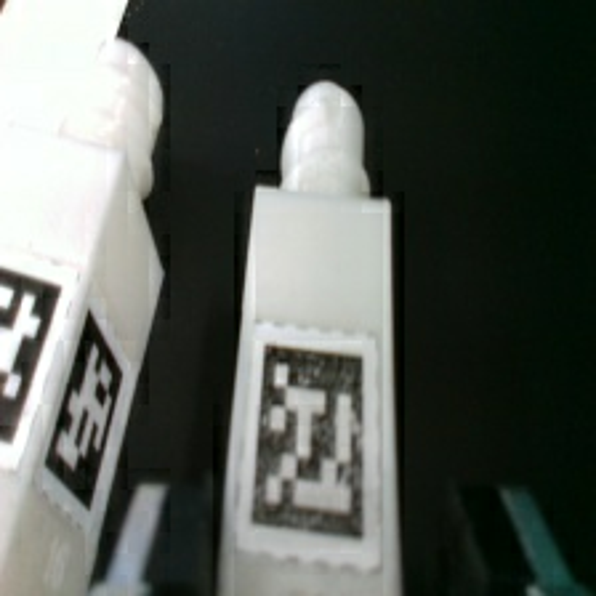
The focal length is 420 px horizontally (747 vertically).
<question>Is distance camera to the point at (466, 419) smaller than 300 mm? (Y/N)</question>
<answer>Y.</answer>
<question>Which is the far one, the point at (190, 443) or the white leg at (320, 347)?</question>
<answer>The point at (190, 443).</answer>
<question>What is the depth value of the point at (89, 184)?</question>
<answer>94 mm.</answer>
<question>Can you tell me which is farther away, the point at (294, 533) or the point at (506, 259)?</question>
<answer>The point at (506, 259).</answer>
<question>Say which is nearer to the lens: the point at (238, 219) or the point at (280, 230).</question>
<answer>The point at (280, 230).</answer>
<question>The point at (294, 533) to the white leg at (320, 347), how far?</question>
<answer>21 mm.</answer>
